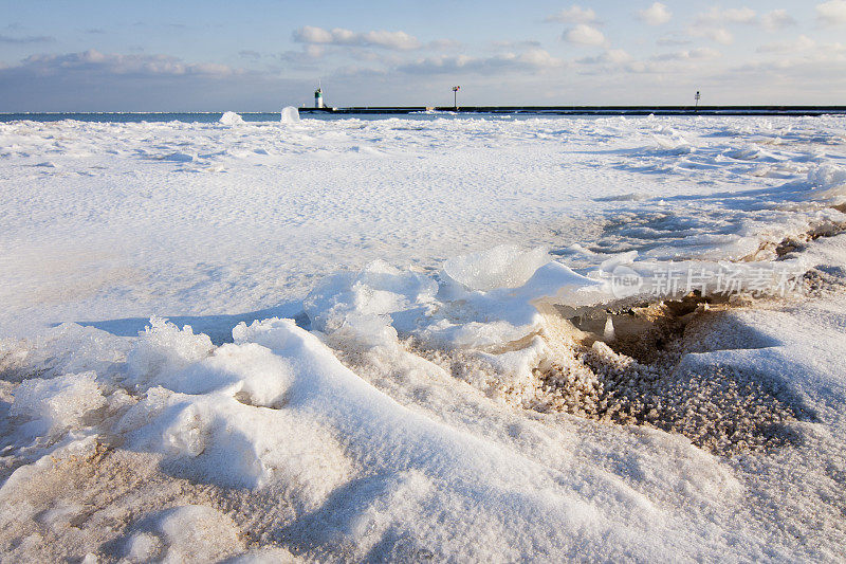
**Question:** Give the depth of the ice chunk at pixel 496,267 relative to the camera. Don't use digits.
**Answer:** nine feet

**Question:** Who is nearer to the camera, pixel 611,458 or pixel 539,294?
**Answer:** pixel 611,458

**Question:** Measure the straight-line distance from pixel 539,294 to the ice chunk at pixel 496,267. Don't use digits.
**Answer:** one foot

